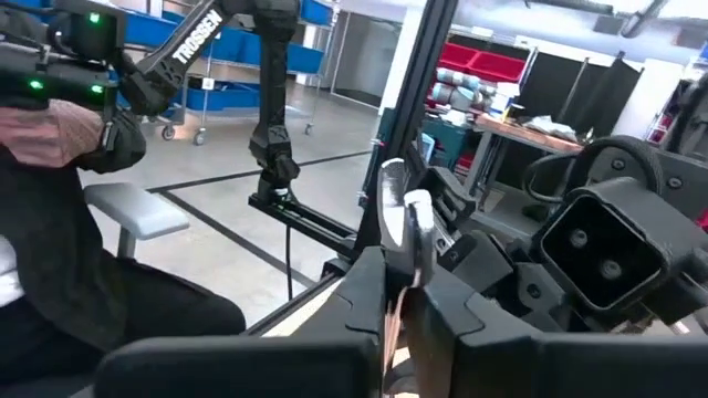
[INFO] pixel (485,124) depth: 2.30 m
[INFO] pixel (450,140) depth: 2.35 m
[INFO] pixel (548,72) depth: 3.54 m
